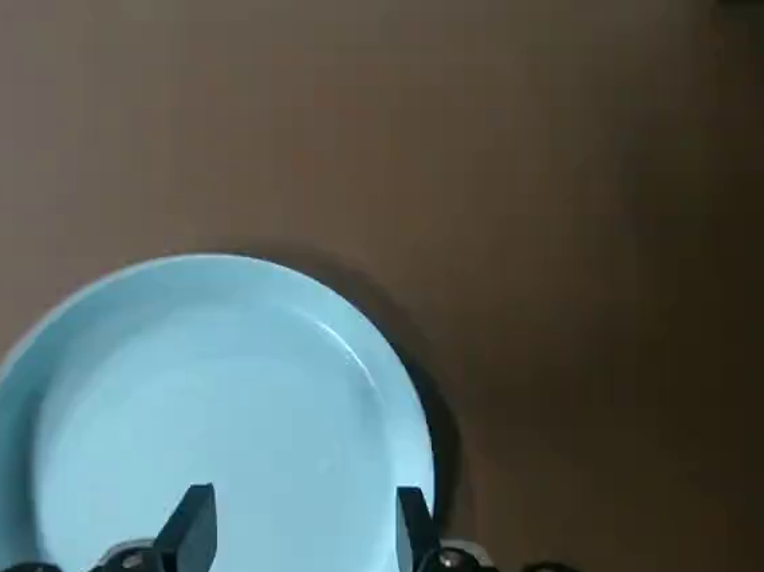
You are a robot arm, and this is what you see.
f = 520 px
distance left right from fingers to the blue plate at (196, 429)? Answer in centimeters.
left by 5.1 centimeters

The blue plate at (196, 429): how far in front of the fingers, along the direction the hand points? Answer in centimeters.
approx. 6.4 centimeters

